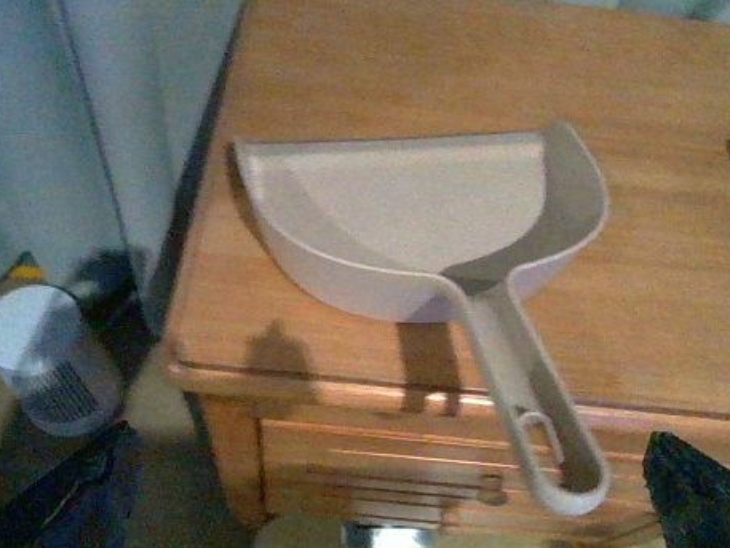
<question>To drag a cursor across this photo from the dustpan at (x=416, y=218) to the nightstand at (x=687, y=293), which way would you move the mouse, right or left?</question>
<answer>Right.</answer>
<question>Would it be wrong to say the gripper is to the left of the nightstand at (x=687, y=293) in the wrist camera image?</question>
<answer>No.</answer>
